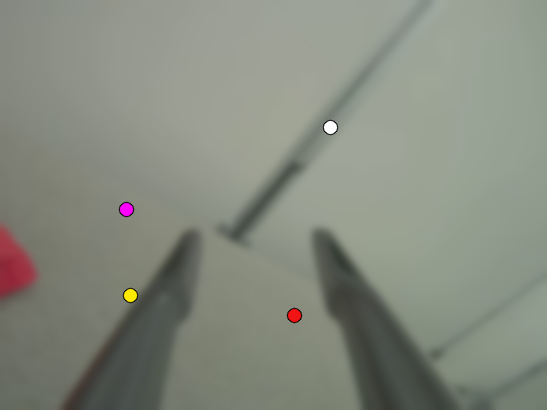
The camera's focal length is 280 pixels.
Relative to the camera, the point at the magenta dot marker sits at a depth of 35.9 cm.
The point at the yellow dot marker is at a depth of 25.2 cm.
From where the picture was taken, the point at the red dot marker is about 40.1 cm away.
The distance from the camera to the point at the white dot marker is 70.7 cm.
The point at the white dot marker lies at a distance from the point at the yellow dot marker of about 60.0 cm.
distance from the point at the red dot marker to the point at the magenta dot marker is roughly 27.5 cm
